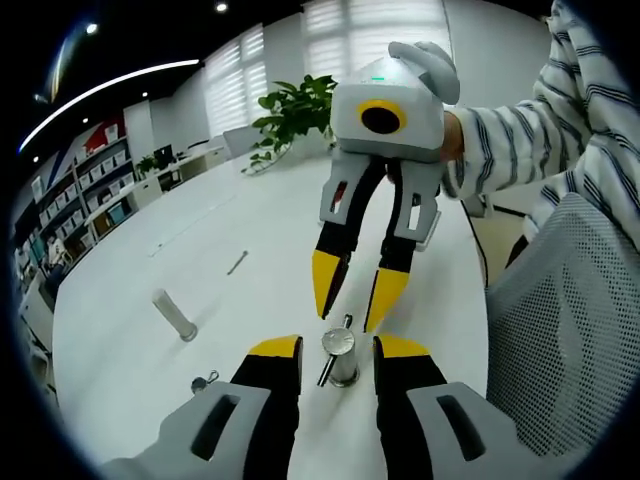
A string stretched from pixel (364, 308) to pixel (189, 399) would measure 0.21m.
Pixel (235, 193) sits 0.56m from the camera.
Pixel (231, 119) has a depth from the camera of 2.86m.
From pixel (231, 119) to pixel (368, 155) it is 3.86m.
